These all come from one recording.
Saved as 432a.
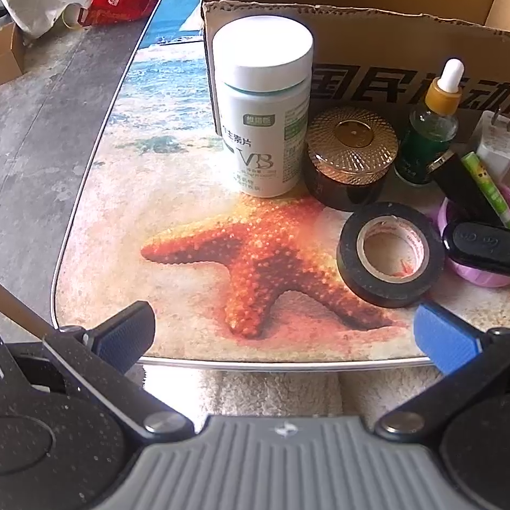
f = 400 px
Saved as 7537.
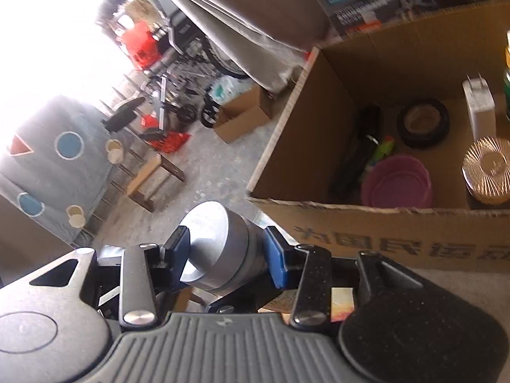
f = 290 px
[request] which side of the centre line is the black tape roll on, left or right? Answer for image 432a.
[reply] Right
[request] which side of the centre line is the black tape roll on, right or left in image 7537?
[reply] Right
